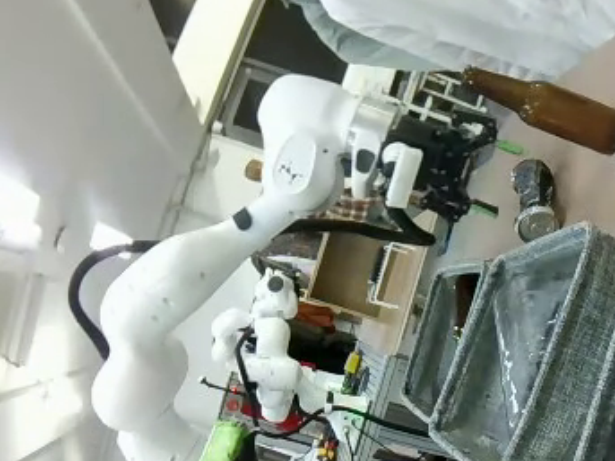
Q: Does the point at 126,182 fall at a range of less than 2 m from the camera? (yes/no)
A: No
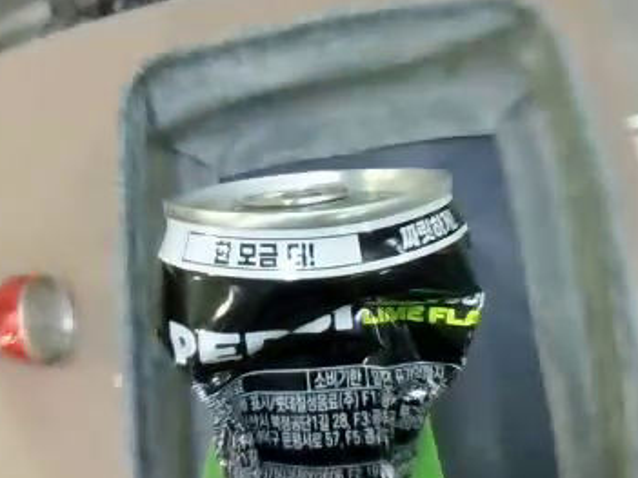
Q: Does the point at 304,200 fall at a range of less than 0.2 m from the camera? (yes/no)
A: Yes
